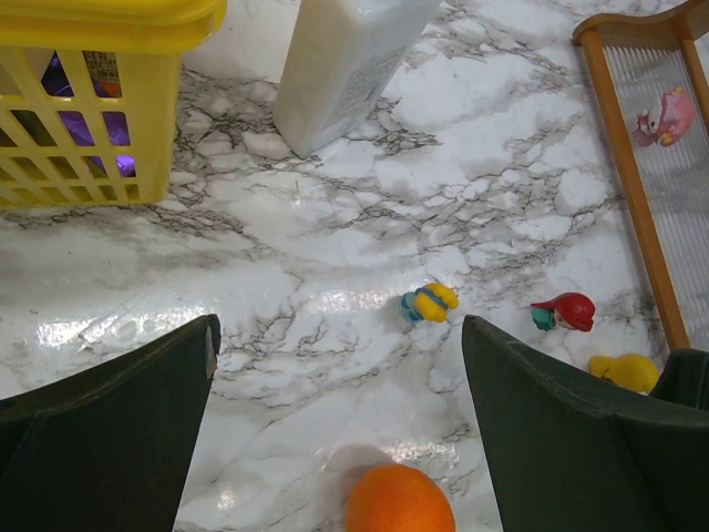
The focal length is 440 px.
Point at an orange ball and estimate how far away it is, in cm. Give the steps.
Pixel: (394, 498)
Opposite edges: (350, 497), (445, 497)
Size in the image = 445 - 350 = 95 px
Actual size ≈ 6.4 cm
Depth = focal length × actual size / size in the image = 440 × 6.4 / 95 = 29.6 cm
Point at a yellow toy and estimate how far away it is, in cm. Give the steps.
Pixel: (429, 304)
Opposite edges: (428, 284), (429, 319)
Size in the image = √((429 - 428)² + (319 - 284)²) = 35 px
Actual size ≈ 2.7 cm
Depth = focal length × actual size / size in the image = 440 × 2.7 / 35 = 33.9 cm
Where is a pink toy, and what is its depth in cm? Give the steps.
Pixel: (666, 122)
Opposite edges: (654, 108), (680, 138)
Size in the image = √((680 - 654)² + (138 - 108)²) = 40 px
Actual size ≈ 4.1 cm
Depth = focal length × actual size / size in the image = 440 × 4.1 / 40 = 45.1 cm
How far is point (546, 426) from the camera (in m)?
0.084
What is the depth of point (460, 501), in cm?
35.5
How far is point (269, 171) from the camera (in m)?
0.358
